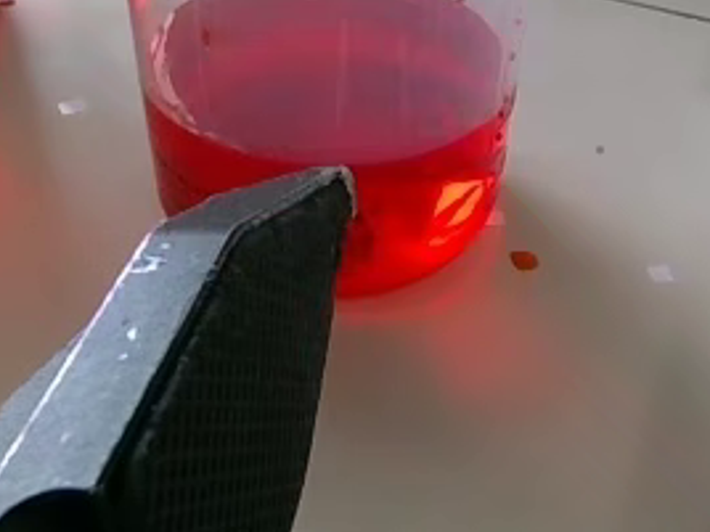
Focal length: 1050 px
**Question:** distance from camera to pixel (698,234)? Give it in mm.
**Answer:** 206 mm

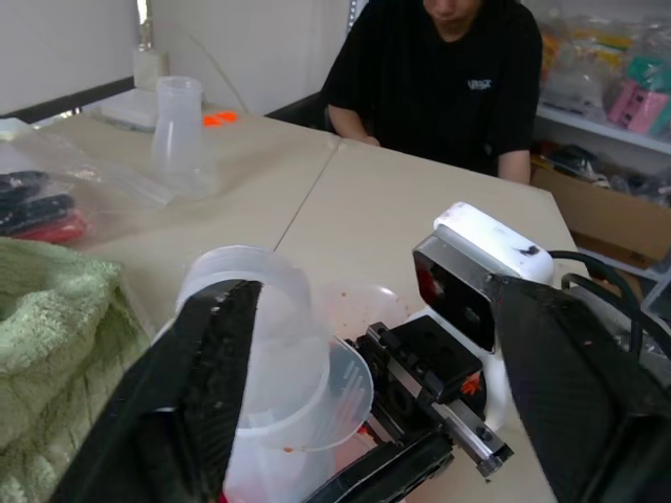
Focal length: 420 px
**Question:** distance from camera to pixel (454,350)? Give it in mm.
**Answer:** 177 mm

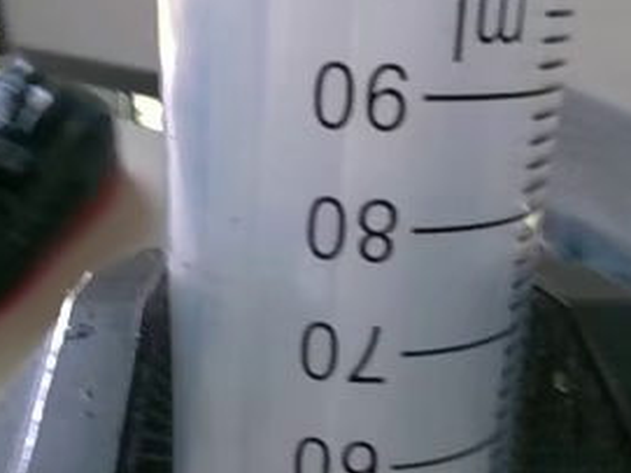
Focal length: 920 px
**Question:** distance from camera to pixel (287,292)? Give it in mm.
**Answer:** 77 mm

